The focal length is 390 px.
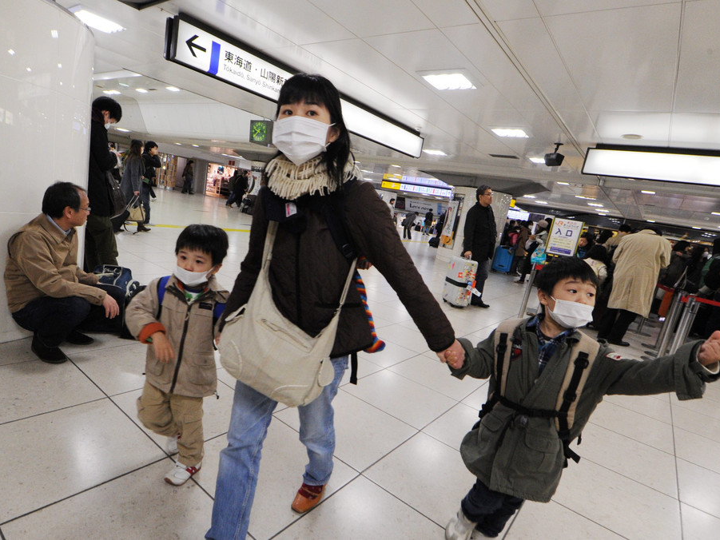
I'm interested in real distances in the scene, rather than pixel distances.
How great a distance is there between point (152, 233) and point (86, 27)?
18.9 feet

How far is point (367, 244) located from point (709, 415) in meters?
4.22

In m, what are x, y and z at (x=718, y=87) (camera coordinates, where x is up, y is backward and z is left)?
(1.80, -3.85, -3.54)

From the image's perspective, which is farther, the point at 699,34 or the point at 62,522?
the point at 699,34

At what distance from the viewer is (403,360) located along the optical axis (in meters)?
3.74

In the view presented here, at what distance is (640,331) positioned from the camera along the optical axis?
7161 mm

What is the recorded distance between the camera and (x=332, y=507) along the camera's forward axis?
1802 mm

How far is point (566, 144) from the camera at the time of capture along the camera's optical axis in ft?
23.3

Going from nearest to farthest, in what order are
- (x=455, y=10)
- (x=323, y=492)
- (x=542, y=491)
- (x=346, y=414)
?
1. (x=542, y=491)
2. (x=323, y=492)
3. (x=346, y=414)
4. (x=455, y=10)

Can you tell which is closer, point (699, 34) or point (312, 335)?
point (312, 335)

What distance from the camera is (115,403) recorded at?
2328 mm

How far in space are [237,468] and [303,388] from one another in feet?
1.26

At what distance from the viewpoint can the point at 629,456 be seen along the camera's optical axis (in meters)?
2.66

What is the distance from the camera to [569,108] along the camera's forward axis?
5.14 meters

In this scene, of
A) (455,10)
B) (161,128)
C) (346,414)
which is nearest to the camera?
(346,414)

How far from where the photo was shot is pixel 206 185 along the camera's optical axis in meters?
31.9

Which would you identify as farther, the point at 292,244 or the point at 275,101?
the point at 275,101

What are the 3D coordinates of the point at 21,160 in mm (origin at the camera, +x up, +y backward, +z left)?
(755, -2733, 2348)

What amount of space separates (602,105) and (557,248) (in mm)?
2148

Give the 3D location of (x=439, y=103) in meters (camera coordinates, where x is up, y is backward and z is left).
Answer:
(2.49, -5.86, -1.19)

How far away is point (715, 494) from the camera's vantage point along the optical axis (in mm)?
2374

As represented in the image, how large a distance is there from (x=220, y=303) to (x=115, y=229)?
14.1ft

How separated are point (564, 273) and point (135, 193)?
21.6ft
